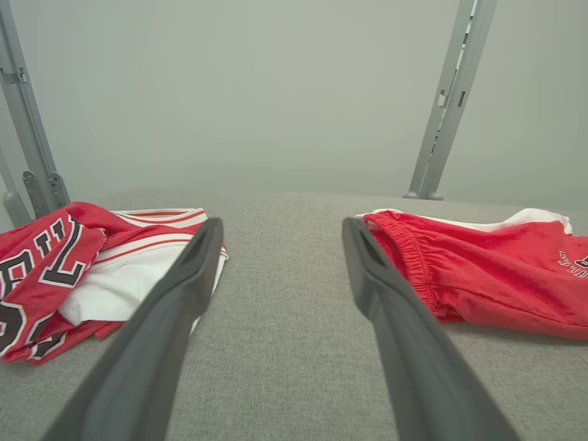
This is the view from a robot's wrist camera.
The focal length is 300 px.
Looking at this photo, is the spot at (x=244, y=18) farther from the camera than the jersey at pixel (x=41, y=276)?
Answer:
yes
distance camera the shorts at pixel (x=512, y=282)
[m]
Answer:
Around 0.257 meters.
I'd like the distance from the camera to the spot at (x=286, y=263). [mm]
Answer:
Roughly 313 millimeters from the viewpoint.
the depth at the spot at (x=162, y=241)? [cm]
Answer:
About 27.5 centimeters from the camera.
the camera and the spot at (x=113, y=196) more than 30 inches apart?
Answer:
no
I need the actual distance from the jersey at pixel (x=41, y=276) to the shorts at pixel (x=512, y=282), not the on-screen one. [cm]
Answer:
36.7 centimeters
